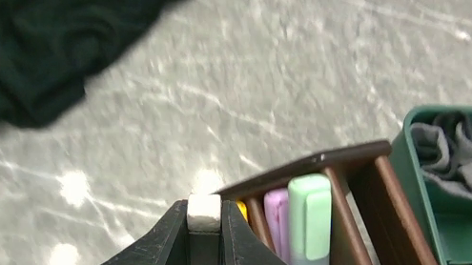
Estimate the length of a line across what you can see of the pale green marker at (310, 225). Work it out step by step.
Physical size ≈ 2.1 cm
Endpoints: (290, 226), (330, 225)
Size in pixels = sqrt((330 - 290)^2 + (226 - 225)^2) = 40 px
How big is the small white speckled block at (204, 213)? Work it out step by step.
Physical size ≈ 1.2 cm
Endpoints: (204, 194), (204, 231)
Size in pixels = 231 - 194 = 37 px
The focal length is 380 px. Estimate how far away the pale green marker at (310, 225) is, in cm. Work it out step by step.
Depth = focal length * physical size / size in pixels = 380 * 2.1 / 40 = 19.9 cm
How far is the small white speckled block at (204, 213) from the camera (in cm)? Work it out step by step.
Depth = focal length * physical size / size in pixels = 380 * 1.2 / 37 = 12.3 cm
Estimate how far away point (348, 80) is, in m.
0.418
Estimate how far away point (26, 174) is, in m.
0.336
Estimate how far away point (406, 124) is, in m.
0.293
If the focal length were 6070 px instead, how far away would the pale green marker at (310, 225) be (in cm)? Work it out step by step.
Depth = focal length * physical size / size in pixels = 6070 * 2.1 / 40 = 318.7 cm
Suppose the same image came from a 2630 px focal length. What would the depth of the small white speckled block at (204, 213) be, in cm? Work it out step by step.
Depth = focal length * physical size / size in pixels = 2630 * 1.2 / 37 = 85.3 cm
